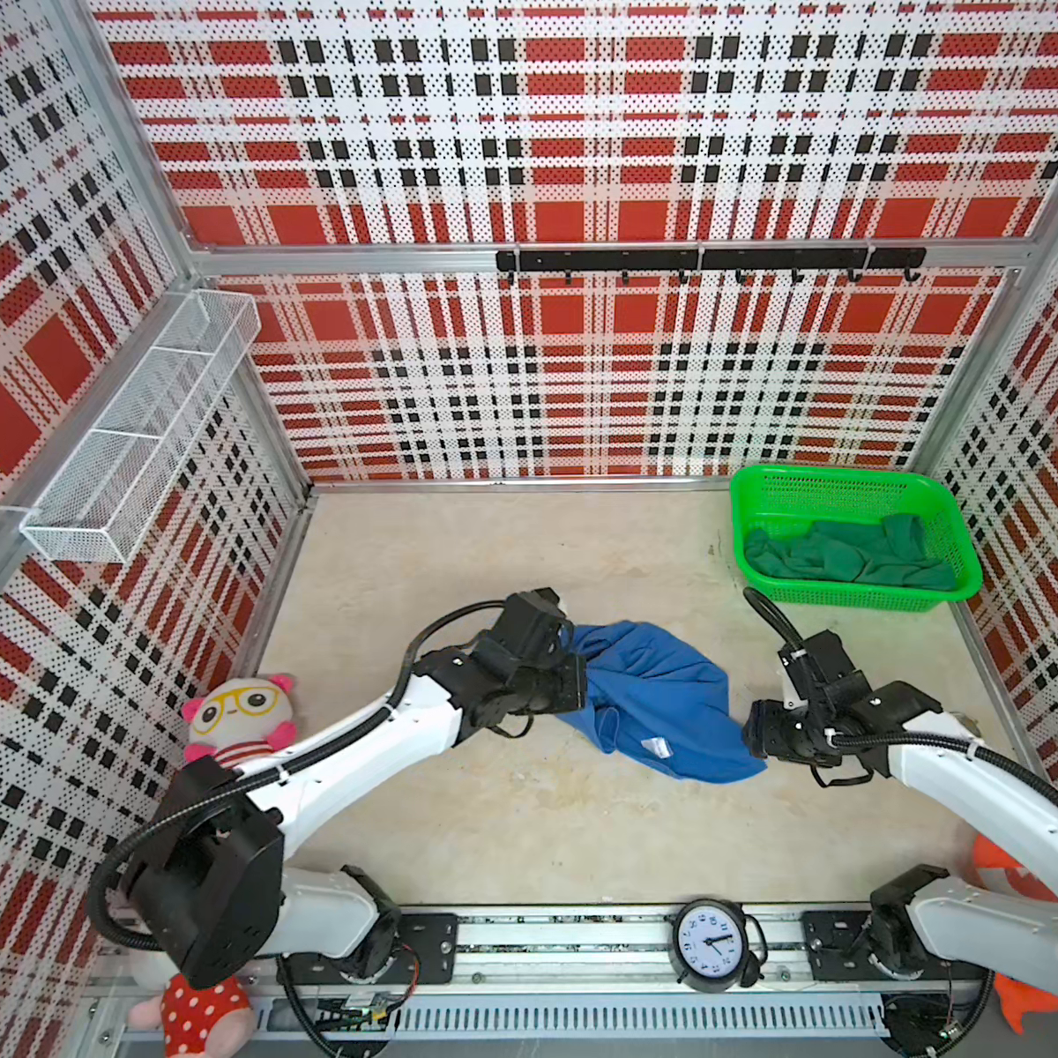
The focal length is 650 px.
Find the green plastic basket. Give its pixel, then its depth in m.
(853, 540), 1.147 m
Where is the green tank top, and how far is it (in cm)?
(890, 552), 110.9 cm
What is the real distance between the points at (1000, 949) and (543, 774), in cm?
53.0
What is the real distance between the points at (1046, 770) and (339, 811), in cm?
97.3
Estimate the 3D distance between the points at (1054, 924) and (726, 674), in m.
0.499
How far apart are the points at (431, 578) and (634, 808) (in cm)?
50.0
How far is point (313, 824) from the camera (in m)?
0.463
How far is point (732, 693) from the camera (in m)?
0.965
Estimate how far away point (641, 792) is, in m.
0.866
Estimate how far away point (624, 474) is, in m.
1.276
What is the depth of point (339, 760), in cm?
48.4
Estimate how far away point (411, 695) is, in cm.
56.1
